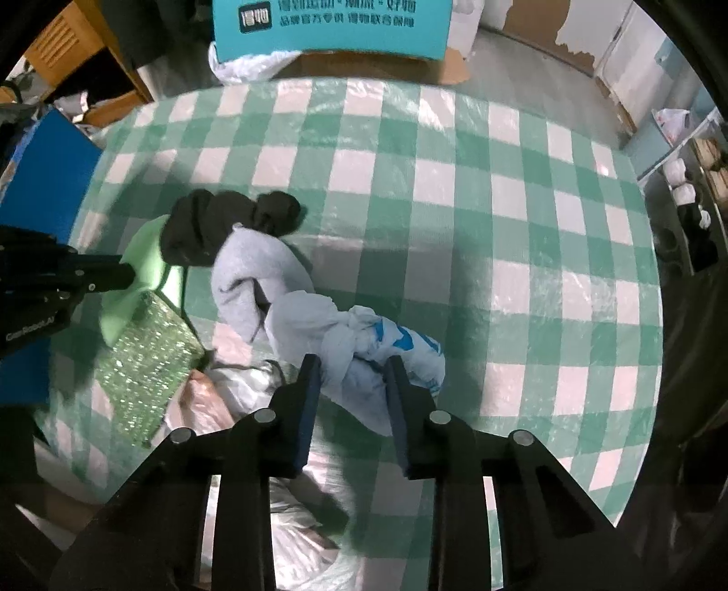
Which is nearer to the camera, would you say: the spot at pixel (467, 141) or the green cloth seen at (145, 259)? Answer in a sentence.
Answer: Of the spot at pixel (467, 141) and the green cloth seen at (145, 259), the camera is closer to the green cloth seen at (145, 259).
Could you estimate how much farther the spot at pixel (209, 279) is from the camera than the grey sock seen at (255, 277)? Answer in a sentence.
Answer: Relative to the camera, the spot at pixel (209, 279) is deeper than the grey sock seen at (255, 277) by 0.038 meters.
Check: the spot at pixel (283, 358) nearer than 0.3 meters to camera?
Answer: Yes.
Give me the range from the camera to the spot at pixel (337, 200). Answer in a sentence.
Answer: The estimated depth of the spot at pixel (337, 200) from the camera is 0.185 meters.
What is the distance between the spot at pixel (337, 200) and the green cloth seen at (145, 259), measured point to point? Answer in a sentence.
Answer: From the spot at pixel (337, 200) to the green cloth seen at (145, 259) it is 0.143 meters.
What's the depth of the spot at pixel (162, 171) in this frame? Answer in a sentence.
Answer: The spot at pixel (162, 171) lies at roughly 0.192 meters from the camera.
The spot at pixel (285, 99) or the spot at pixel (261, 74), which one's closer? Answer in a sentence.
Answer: Depth-wise, of the spot at pixel (261, 74) and the spot at pixel (285, 99), the nearer is the spot at pixel (285, 99).
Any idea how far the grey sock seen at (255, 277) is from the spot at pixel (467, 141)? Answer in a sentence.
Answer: A straight line from the grey sock seen at (255, 277) to the spot at pixel (467, 141) would be 0.184 meters long.
